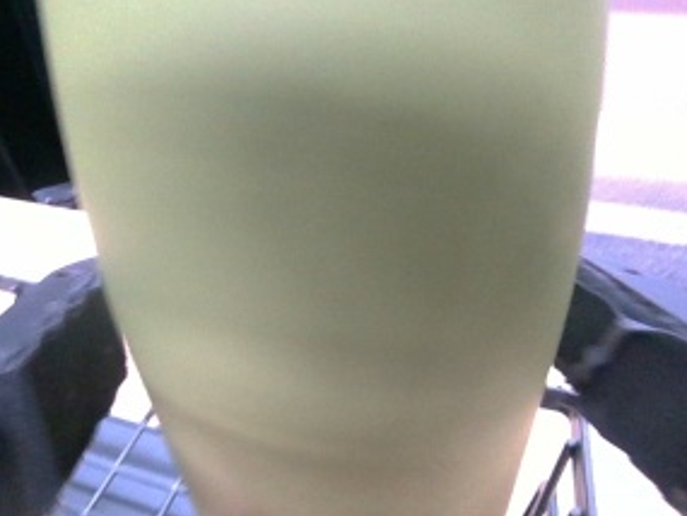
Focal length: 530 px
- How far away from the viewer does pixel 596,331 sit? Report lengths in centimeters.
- 8 centimeters.
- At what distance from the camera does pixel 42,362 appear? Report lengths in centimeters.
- 7 centimeters.
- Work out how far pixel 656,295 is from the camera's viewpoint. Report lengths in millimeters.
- 80 millimeters.
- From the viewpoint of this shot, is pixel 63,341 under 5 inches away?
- Yes.
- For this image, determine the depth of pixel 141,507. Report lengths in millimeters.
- 194 millimeters.
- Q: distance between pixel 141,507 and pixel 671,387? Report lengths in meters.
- 0.19 meters.
